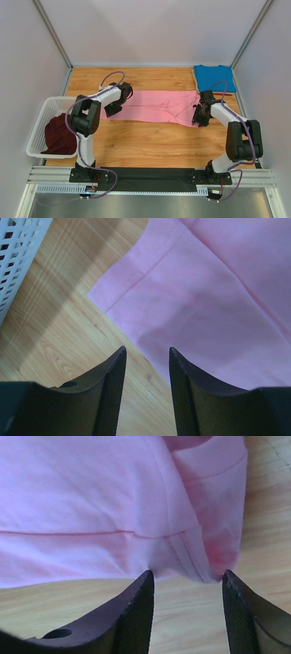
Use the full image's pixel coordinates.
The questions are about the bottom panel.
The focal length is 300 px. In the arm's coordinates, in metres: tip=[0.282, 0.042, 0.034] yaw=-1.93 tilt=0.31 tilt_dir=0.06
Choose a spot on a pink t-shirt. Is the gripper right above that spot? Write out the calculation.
Pink t-shirt: at (86, 469)
Where the gripper would land: (190, 570)
Error right in the picture: about -0.049 m
Error up in the picture: about 0.049 m
Picture right, in the arm's axes = (cos(yaw), sin(yaw)) = (cos(-1.93), sin(-1.93)) = (-0.352, -0.936)
Picture up, in the arm's axes = (-sin(yaw), cos(yaw)) = (0.936, -0.352)
Move = error right * picture right + error up * picture up = -0.049 * (-0.352, -0.936) + 0.049 * (0.936, -0.352) = (0.063, 0.029) m
New position = tip + move = (0.282, 0.042) + (0.063, 0.029) = (0.345, 0.071) m
Length of the move = sqrt(0.063^2 + 0.029^2) = 0.069 m
Lined up (within 0.02 m)? 0.069 >= 0.02, so no
